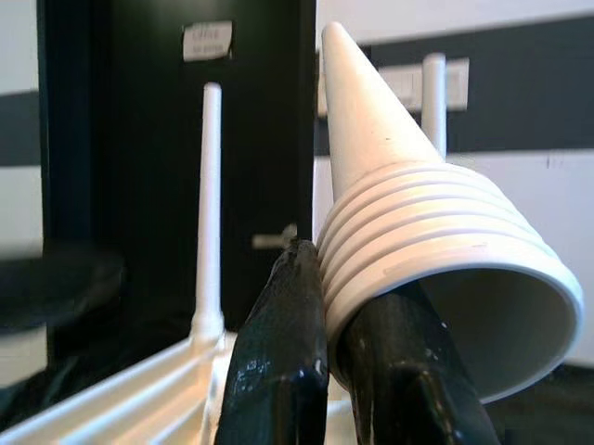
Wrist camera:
**Question:** how far apart the surface at [441, 225] and the surface at [406, 242]
Give it in cm. Answer in JSON.
**Answer:** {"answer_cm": 0.7}

**Question:** how far apart the surface at [392, 297] and the surface at [297, 262]
Give it in cm. Answer in JSON.
**Answer:** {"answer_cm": 2.1}

**Question:** how far apart the surface at [450, 268] and the surface at [484, 191]
Give it in cm. Answer in JSON.
**Answer:** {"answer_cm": 2.5}

**Question:** Estimate depth: the surface at [392, 297]. Give it in cm. Answer in JSON.
**Answer:** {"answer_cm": 6.2}

**Question:** Which one's further back, the surface at [371, 163] or the surface at [406, 242]? Answer in JSON.
**Answer:** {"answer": "surface at [371, 163]"}

